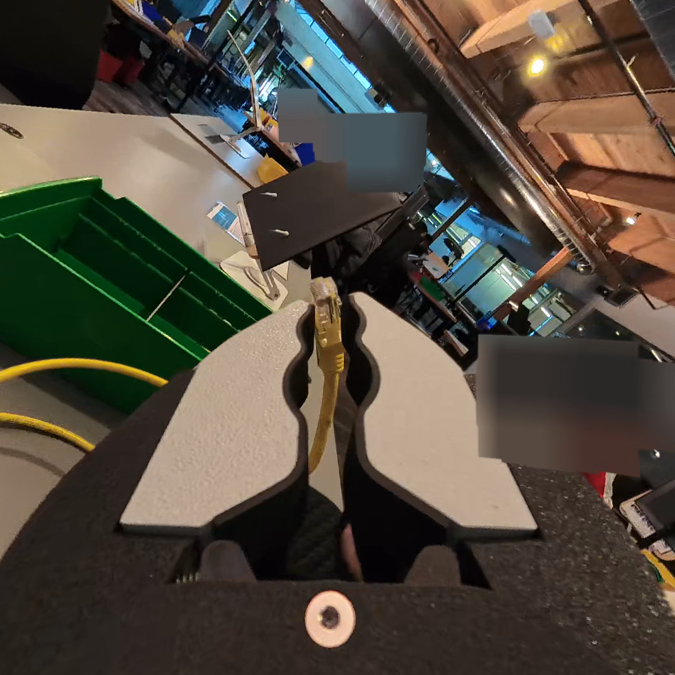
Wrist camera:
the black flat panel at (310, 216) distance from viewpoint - 857 millimetres
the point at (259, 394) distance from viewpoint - 88 millimetres
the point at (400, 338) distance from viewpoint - 107 millimetres
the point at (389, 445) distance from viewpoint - 77 millimetres
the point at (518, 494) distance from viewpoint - 69 millimetres
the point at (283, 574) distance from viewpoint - 373 millimetres
